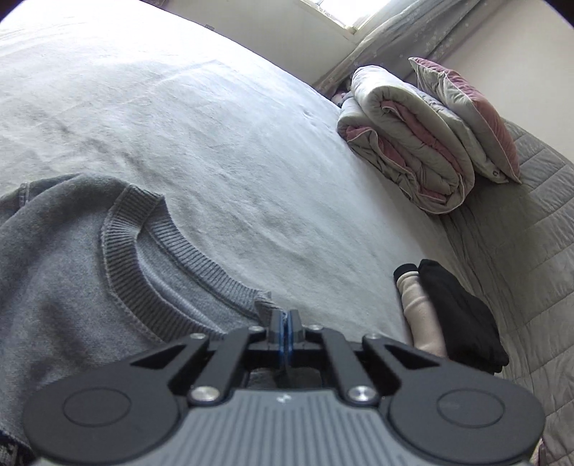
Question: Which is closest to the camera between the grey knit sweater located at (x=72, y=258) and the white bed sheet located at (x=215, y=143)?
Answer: the grey knit sweater

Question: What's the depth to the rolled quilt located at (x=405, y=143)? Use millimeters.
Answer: 696mm

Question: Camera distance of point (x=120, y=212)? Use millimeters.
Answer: 171mm

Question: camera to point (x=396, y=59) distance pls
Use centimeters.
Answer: 155.8cm

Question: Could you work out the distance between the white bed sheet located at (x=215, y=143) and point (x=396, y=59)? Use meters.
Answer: 2.097m

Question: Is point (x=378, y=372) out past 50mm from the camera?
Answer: yes

